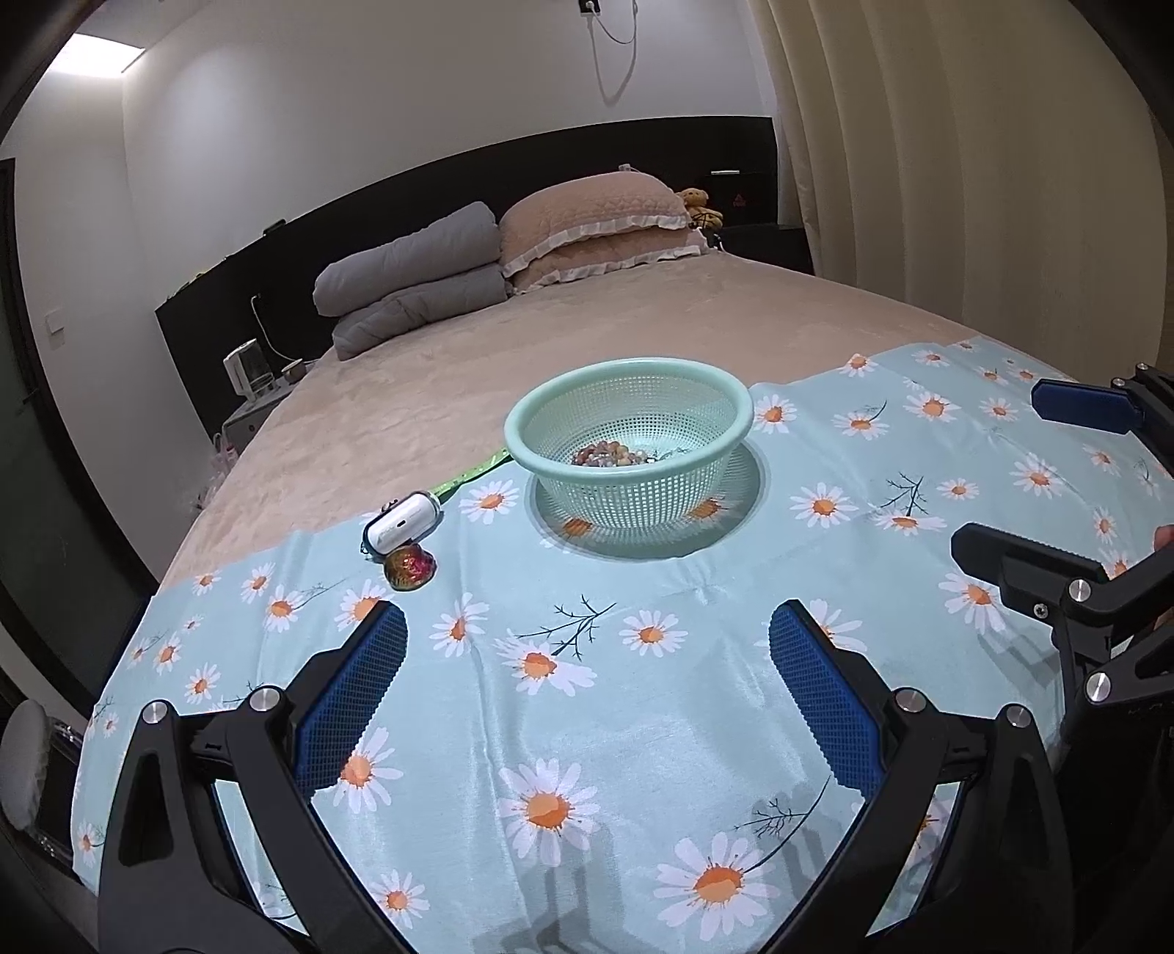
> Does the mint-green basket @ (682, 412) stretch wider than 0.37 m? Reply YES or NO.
NO
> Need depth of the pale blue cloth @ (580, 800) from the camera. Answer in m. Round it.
0.19 m
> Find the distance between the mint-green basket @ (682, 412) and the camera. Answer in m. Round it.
0.46 m
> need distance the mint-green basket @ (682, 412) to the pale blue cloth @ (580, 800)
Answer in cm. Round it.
37 cm
